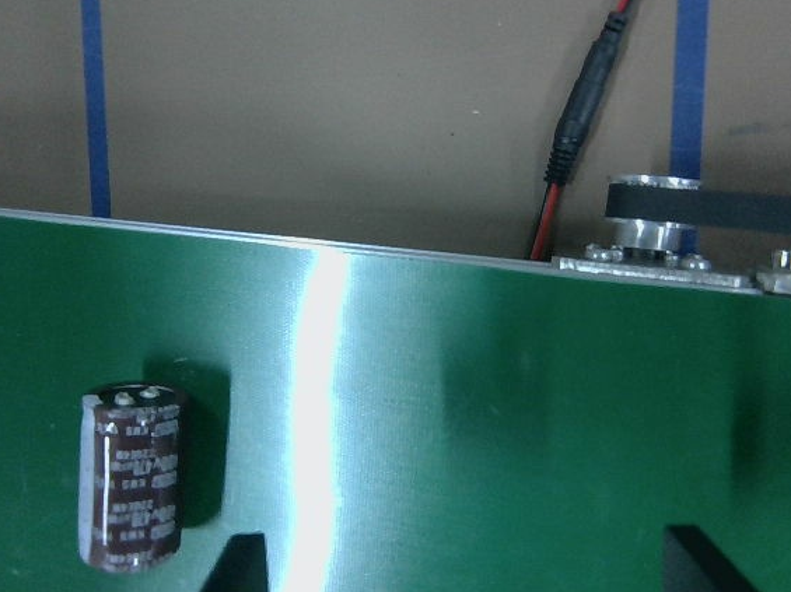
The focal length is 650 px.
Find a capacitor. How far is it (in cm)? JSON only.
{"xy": [130, 512], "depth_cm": 19.6}
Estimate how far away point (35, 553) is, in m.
0.235
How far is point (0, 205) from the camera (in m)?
0.308
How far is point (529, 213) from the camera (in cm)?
24.2
